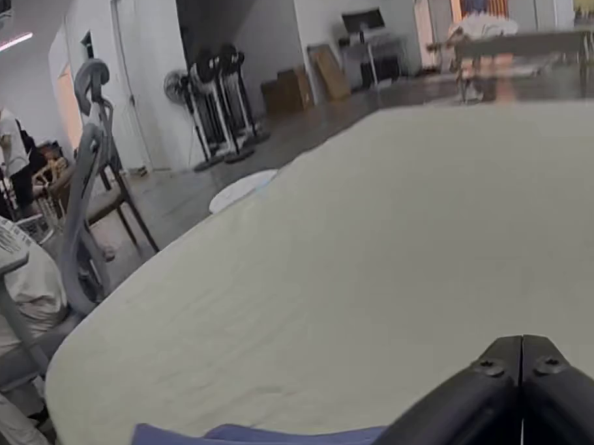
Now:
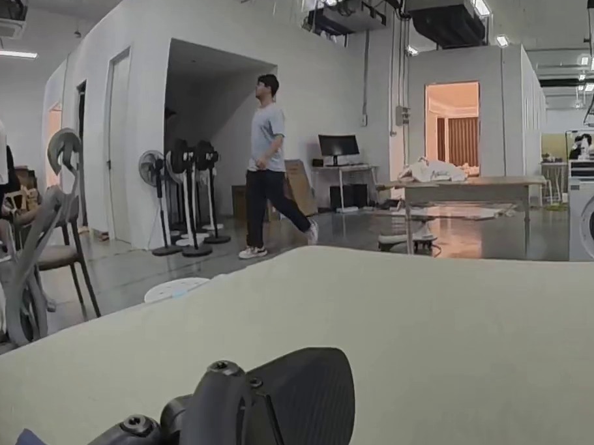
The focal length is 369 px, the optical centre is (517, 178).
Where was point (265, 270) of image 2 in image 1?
[349, 139]
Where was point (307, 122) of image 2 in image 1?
[327, 4]
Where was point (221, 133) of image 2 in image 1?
[241, 34]
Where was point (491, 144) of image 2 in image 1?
[520, 2]
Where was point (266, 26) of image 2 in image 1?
out of view
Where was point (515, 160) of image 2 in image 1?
[547, 17]
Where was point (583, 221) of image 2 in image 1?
out of view
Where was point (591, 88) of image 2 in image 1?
out of view
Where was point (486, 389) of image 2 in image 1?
out of view
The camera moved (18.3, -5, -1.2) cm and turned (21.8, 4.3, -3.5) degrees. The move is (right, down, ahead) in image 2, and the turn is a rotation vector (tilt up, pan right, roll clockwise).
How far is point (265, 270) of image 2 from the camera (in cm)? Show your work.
In image 1: (349, 139)
Lens distortion: too large to triangulate
Depth ≈ 82.5 cm
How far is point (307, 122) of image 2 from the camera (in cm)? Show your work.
In image 1: (327, 4)
Lens distortion: too large to triangulate
Depth ≈ 535.6 cm
